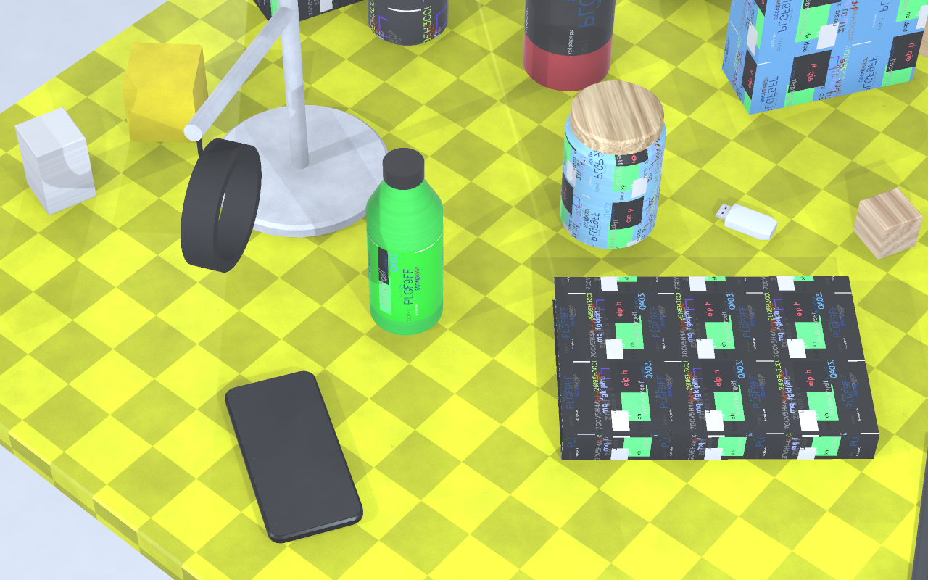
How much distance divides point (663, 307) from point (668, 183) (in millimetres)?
164

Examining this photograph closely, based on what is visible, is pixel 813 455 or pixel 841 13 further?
pixel 841 13

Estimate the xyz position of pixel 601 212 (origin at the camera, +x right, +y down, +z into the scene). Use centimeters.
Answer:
(10.7, -6.0, 151.4)

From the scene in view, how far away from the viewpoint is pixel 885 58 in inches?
65.19

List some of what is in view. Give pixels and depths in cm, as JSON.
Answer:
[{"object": "block", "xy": [163, 90], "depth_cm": 158.6}, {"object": "plug", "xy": [747, 221], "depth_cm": 155.8}]

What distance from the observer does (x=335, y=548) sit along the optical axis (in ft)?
4.45

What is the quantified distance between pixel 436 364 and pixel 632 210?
197 millimetres

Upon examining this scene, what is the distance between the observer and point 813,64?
1.64 meters

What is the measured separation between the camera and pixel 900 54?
1.66m

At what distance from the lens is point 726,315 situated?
1.47m

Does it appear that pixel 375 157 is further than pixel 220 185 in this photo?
Yes

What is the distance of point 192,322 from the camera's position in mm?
1494

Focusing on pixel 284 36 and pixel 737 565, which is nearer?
pixel 737 565

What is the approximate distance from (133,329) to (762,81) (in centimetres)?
55.9

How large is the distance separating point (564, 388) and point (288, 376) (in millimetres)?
206

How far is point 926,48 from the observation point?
6.173ft

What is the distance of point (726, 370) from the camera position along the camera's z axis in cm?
143.1

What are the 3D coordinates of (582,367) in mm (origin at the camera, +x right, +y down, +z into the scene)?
(87, 57, 1433)
